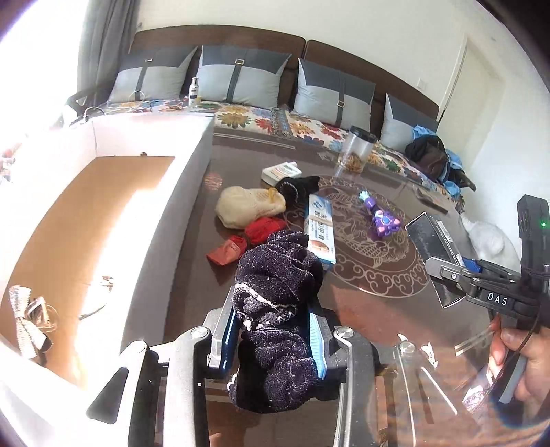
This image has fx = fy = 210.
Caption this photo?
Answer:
Two grippers at work over a cluttered brown table.
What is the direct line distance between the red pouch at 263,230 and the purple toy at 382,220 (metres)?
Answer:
About 0.253 m
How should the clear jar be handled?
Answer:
Grip it gently around its sides and keep it upright.
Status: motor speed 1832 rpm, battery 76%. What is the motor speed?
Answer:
The motor speed is 1832 rpm.
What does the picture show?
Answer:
A gripper holds a dark bundle of fabric over a shiny brown table with assorted small items and an open white box, with a cushioned sofa behind and a second gripper at the right.
